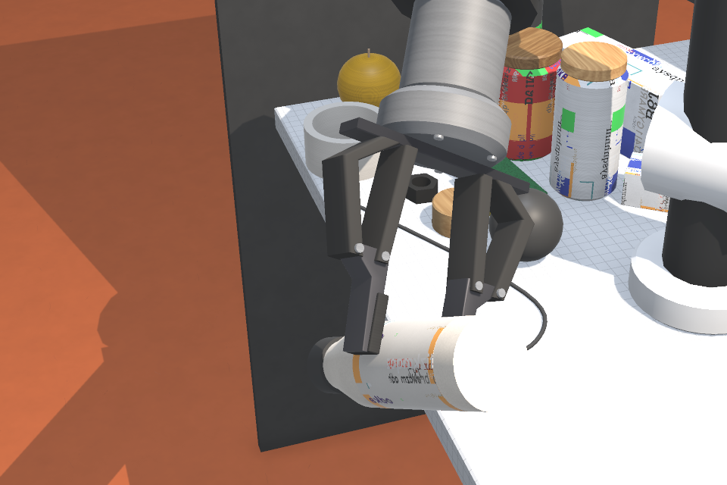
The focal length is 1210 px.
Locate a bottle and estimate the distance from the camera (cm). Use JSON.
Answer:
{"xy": [429, 365], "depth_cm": 53.8}

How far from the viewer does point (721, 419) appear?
98.8 cm

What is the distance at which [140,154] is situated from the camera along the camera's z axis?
302.2cm

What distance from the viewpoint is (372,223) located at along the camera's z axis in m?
0.59

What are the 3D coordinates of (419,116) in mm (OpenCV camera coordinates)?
(27, -61, 587)

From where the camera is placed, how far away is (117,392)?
2.28m

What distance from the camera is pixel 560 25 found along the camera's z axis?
6.065 feet

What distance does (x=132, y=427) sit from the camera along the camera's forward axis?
2.20m

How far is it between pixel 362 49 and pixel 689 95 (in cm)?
83.0

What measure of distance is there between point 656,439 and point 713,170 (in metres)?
0.23

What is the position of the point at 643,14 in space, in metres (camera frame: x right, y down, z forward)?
(0.436, -0.355, 1.883)

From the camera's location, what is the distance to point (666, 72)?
130.6 cm

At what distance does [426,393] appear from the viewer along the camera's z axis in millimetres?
547

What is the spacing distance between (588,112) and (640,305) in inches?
8.32

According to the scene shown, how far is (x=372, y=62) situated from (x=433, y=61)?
2.625 ft

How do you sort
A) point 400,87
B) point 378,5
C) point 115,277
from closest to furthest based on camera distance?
1. point 400,87
2. point 378,5
3. point 115,277

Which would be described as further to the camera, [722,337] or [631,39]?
[631,39]

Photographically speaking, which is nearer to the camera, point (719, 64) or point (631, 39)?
point (719, 64)
